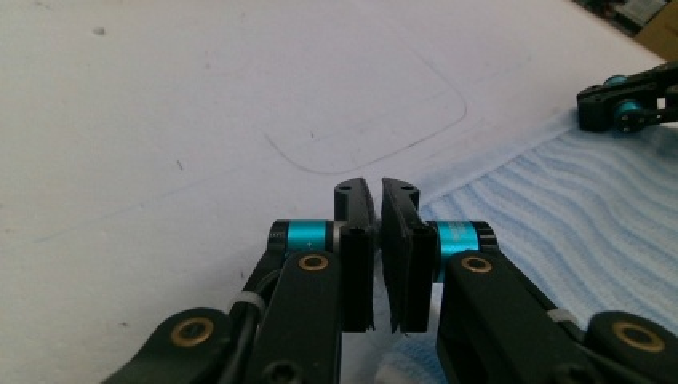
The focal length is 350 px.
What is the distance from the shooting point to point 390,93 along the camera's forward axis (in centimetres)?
22.1

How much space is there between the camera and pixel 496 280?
64 mm

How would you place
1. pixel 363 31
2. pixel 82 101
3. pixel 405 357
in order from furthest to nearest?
1. pixel 363 31
2. pixel 82 101
3. pixel 405 357

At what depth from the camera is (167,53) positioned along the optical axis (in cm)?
18.9

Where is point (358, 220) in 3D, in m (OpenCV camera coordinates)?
(0.005, 0.007, 0.083)

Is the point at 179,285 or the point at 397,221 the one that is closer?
the point at 397,221

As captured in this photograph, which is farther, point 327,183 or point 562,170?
point 562,170

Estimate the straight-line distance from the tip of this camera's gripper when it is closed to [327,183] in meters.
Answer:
0.055

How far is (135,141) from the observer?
150 millimetres

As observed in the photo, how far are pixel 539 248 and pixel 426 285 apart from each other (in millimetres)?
120

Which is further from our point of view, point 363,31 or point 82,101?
point 363,31

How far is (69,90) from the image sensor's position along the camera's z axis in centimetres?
15.7

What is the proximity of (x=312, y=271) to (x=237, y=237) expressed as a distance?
78 mm

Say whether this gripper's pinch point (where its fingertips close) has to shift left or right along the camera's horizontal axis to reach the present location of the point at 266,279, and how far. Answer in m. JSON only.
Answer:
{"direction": "left", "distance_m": 0.025}

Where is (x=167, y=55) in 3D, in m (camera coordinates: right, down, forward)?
(-0.094, -0.075, 0.188)

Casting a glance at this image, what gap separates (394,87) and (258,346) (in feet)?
0.672

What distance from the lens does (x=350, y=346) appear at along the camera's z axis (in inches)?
4.84

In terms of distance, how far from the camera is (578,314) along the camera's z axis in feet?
0.489

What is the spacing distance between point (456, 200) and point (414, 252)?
0.111m

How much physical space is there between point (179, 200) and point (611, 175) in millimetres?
257

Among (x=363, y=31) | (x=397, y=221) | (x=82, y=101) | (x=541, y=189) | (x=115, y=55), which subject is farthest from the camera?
(x=363, y=31)

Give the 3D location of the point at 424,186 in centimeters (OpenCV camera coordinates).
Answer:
(4.4, -0.3, 18.0)

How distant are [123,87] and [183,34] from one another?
2.21 inches

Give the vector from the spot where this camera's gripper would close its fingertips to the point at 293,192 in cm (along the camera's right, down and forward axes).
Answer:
(-3.0, -0.7, 4.3)

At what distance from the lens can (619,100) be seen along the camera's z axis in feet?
0.748

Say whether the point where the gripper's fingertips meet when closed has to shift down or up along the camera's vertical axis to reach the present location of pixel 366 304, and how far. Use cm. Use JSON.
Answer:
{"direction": "down", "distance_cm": 1.8}

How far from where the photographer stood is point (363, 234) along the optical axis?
0.077m
